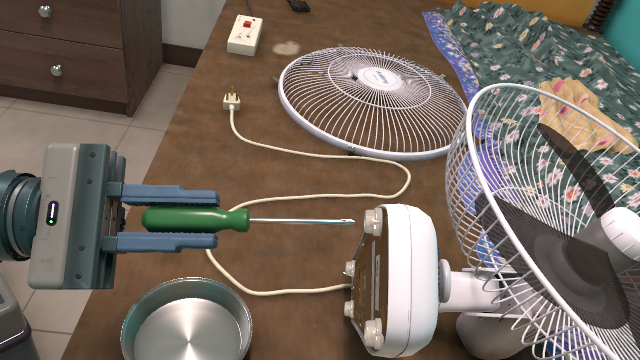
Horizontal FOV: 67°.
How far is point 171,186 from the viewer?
386mm

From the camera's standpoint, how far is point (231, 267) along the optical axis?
0.71 meters

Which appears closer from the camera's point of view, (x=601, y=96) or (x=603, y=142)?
(x=603, y=142)

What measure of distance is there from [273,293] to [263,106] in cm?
48.5

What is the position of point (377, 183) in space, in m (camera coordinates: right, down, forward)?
(0.107, 0.007, 0.909)

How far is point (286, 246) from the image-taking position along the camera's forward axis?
754 mm

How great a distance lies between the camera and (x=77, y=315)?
1.12 metres

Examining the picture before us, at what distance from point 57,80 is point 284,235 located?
124.1cm

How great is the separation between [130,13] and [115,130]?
0.39 meters

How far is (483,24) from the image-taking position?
1540mm

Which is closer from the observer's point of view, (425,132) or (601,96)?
(425,132)

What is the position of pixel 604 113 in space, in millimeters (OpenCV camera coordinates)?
(676, -158, 1157)

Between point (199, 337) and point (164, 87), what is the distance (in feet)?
4.90

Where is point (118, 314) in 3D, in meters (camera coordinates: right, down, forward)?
(-0.256, 0.171, 0.620)

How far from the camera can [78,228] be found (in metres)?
0.36

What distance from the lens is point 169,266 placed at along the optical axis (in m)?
0.69

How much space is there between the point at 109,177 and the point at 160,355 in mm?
278

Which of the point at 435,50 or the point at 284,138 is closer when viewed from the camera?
the point at 284,138

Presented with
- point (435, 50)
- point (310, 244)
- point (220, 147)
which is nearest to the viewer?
point (310, 244)

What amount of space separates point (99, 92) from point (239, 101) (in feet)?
2.85

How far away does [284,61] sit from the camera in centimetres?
121.3

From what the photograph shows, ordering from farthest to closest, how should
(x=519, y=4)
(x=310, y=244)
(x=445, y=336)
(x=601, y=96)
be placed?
(x=519, y=4) > (x=601, y=96) > (x=310, y=244) > (x=445, y=336)

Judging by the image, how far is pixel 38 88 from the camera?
163.2 centimetres
